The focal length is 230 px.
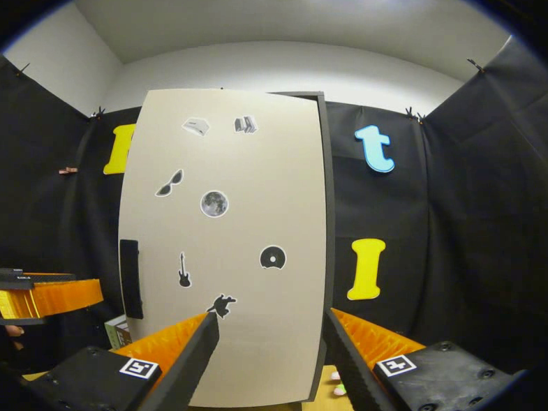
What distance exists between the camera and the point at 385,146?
2.847 ft

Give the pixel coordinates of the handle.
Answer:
(130, 278)

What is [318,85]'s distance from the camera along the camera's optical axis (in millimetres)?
1314

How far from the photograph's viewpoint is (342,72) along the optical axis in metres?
1.357

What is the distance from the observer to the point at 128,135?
32.79 inches

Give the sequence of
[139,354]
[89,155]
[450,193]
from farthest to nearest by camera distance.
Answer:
[89,155] > [450,193] > [139,354]

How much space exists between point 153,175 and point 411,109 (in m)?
1.211

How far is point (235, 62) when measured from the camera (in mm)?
1377

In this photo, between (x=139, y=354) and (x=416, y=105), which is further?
(x=416, y=105)

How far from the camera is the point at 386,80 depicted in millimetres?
1356

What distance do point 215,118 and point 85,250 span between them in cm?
90.2

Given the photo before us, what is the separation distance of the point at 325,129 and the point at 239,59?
1543mm

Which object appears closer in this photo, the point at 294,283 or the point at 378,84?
the point at 294,283

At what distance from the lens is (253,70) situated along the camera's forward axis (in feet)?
4.442

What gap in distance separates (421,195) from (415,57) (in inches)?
78.41

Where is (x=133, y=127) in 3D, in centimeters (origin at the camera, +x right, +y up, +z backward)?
(-65.1, 41.2, -84.2)

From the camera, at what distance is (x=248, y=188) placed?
0.355m

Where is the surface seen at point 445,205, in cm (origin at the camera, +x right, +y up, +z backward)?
(69.2, -0.2, -72.0)
